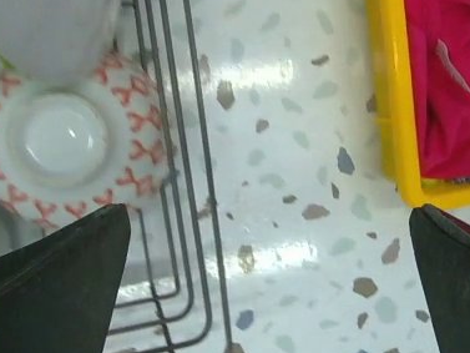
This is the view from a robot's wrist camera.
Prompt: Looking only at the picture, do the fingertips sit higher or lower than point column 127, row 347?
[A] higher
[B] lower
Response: [A] higher

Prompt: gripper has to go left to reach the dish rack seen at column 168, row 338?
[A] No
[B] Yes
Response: [B] Yes

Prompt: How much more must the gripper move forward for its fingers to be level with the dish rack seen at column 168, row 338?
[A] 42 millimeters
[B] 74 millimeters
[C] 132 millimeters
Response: [A] 42 millimeters

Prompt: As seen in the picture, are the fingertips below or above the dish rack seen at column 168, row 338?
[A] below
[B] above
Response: [B] above

